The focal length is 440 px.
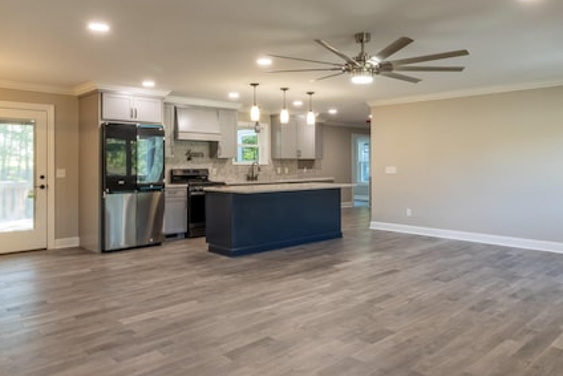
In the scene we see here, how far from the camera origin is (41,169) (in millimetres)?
6296

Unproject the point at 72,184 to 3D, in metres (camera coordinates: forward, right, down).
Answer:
(6.59, -3.14, -0.07)

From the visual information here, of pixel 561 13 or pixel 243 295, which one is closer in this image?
pixel 561 13

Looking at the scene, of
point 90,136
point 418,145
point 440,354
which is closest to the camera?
point 440,354

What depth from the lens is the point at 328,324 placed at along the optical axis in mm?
3491

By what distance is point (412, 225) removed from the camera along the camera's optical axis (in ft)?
25.5

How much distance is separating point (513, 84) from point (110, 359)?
20.3ft

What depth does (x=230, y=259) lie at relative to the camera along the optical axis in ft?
18.8

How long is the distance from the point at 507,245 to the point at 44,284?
20.3ft

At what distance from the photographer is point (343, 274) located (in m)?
5.01

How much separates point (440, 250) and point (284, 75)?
3292 millimetres

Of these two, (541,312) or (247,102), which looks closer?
(541,312)

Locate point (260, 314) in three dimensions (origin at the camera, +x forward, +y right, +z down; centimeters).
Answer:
(371, -17, 105)

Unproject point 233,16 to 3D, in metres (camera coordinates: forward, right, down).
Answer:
(3.37, -0.38, -1.34)

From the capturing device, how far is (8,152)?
6.04 meters

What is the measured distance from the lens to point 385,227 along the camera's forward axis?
8117 millimetres

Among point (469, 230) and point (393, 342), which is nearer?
point (393, 342)

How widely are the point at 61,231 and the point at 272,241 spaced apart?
316 cm

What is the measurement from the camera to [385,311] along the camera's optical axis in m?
3.79

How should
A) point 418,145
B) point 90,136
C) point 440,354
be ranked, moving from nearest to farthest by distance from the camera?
1. point 440,354
2. point 90,136
3. point 418,145

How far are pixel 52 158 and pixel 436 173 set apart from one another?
6016mm

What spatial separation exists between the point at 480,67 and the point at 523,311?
2.88 meters

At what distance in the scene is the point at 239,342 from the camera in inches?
124
